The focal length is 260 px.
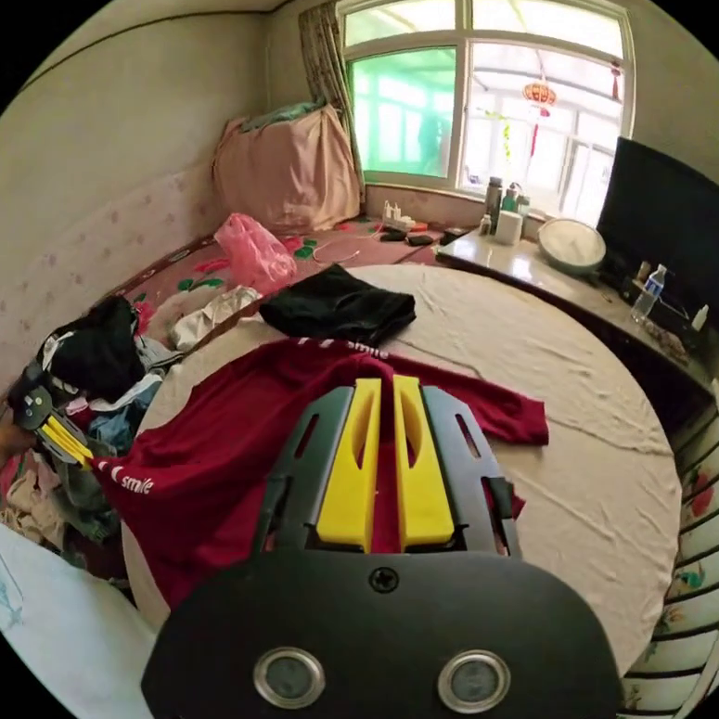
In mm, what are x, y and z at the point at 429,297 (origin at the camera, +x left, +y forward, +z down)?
(-198, 717, -181)

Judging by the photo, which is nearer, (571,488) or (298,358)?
(571,488)

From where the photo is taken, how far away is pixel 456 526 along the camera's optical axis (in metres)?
0.056

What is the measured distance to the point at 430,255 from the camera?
1.093 metres

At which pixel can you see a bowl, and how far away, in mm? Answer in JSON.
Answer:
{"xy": [571, 244], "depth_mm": 823}

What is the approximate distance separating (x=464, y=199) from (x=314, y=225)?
2.934 ft

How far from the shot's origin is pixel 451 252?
900 millimetres

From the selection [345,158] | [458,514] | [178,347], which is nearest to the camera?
[458,514]

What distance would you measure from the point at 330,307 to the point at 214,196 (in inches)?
81.13

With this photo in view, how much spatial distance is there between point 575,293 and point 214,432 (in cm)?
112.7

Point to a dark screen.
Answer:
(675, 235)

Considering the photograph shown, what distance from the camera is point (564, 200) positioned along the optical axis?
255.8 centimetres

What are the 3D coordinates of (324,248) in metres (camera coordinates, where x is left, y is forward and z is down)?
(0.187, 1.278, -0.578)

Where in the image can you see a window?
(481, 105)

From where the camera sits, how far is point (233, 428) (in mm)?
428

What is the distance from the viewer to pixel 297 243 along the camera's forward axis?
1.394 m

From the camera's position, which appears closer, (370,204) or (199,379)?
(199,379)

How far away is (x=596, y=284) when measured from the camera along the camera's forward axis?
0.768 metres

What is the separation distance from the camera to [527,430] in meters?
0.382

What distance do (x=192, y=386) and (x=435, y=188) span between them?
1649 mm
